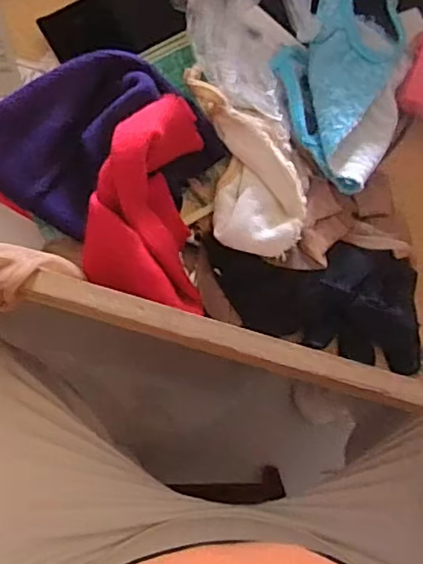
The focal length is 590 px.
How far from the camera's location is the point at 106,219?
0.405 metres

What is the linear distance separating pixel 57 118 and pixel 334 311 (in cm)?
25.3

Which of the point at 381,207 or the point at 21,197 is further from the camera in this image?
the point at 381,207

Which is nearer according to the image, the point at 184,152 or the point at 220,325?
the point at 220,325

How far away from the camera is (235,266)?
18.08 inches

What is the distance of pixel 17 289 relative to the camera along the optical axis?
370 millimetres

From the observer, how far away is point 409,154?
55.3cm

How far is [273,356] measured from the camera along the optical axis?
0.389 metres

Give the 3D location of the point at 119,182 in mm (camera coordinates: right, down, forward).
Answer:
(-61, -65, 388)

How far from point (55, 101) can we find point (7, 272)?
0.435 feet

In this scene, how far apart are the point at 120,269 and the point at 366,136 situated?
0.738 ft

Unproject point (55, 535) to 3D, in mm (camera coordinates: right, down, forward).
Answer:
(-123, 200, 452)

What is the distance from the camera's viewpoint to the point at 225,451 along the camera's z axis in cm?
128.4

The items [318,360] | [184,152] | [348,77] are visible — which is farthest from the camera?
[348,77]

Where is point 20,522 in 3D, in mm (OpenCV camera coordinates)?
(-151, 190, 451)

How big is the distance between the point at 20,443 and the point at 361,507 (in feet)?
1.021

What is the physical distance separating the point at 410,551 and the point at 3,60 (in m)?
0.543

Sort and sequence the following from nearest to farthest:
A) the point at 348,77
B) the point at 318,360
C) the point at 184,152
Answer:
the point at 318,360 → the point at 184,152 → the point at 348,77

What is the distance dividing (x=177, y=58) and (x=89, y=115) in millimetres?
97

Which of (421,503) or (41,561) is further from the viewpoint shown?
(421,503)

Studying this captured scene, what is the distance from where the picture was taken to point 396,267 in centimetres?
48.6

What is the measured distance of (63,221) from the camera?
0.424 meters

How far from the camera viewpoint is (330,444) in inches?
42.55
